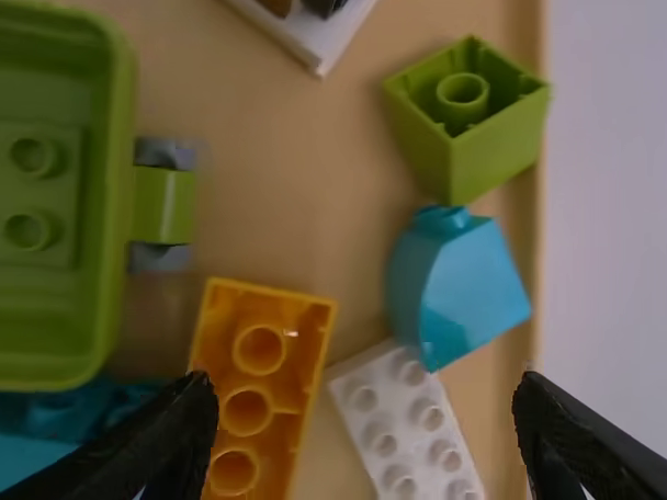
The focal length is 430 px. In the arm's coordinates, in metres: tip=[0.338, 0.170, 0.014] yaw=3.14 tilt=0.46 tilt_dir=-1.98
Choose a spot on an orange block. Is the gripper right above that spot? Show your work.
Orange block: at (261, 338)
Spot straight below the gripper: (338, 346)
Gap right in the picture ≈ -0.022 m
Gap up in the picture ≈ 0.009 m
Picture right, in the arm's axes = (cos(yaw), sin(yaw)) = (cos(3.14), sin(3.14)) = (-1.000, 0.002)
Picture up, in the arm's axes = (-sin(yaw), cos(yaw)) = (-0.002, -1.000)
Move = gap right · picture right + gap up · picture up = -0.022 · (-1.000, 0.002) + 0.009 · (-0.002, -1.000) = (0.022, -0.009) m
New position = tip + move = (0.338, 0.170) + (0.022, -0.009) = (0.360, 0.161) m
Length of the move = √(0.022² + (-0.009)²) = 0.024 m
Lined up (within 0.02 m)? 0.024 ≥ 0.02, so no
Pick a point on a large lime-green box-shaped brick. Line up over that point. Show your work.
Large lime-green box-shaped brick: at (466, 111)
Spot straight below the gripper: (338, 346)
Gap right in the picture ≈ 0.032 m
Gap up in the picture ≈ 0.068 m
Picture right, in the arm's axes = (cos(yaw), sin(yaw)) = (cos(3.14), sin(3.14)) = (-1.000, 0.002)
Picture up, in the arm's axes = (-sin(yaw), cos(yaw)) = (-0.002, -1.000)
Move = gap right · picture right + gap up · picture up = 0.032 · (-1.000, 0.002) + 0.068 · (-0.002, -1.000) = (-0.032, -0.068) m
New position = tip + move = (0.338, 0.170) + (-0.032, -0.068) = (0.306, 0.102) m
Length of the move = √((-0.032)² + (-0.068)²) = 0.075 m
Lined up before moving (within 0.02 m)? 0.075 ≥ 0.02, so no
